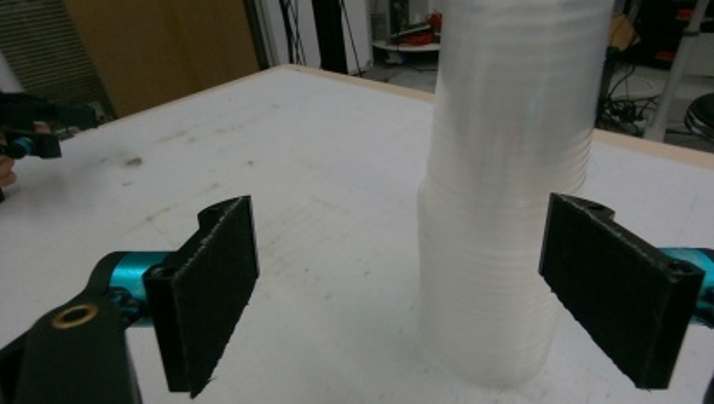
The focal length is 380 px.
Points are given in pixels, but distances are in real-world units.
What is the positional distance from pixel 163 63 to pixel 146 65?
76mm

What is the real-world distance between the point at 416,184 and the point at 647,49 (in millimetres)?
2381

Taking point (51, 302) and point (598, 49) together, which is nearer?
point (598, 49)

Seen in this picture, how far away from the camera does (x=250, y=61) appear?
2052mm

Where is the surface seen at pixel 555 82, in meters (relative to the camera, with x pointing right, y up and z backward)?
(0.062, 0.037, -0.116)

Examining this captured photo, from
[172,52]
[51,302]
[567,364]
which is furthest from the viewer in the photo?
[172,52]

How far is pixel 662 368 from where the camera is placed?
0.067 meters

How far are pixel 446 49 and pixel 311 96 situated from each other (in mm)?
478

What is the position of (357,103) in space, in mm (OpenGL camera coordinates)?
(1, 141, -538)

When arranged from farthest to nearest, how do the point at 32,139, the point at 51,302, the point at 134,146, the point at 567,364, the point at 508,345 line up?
1. the point at 134,146
2. the point at 32,139
3. the point at 51,302
4. the point at 567,364
5. the point at 508,345

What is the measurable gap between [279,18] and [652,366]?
2249 millimetres

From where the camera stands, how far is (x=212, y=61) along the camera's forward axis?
1.927 meters

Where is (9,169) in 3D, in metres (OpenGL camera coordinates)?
(-0.376, 0.036, -0.406)

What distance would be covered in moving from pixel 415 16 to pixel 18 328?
3.181 meters

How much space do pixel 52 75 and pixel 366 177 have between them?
9.577 ft

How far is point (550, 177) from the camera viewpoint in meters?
0.131

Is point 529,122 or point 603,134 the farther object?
point 603,134

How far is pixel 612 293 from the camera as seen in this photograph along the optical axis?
0.075 meters

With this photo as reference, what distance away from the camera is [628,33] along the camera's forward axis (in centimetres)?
203.4

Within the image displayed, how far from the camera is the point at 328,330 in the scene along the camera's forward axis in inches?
9.08

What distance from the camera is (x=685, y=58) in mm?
1281

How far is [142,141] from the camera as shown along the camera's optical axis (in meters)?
0.510
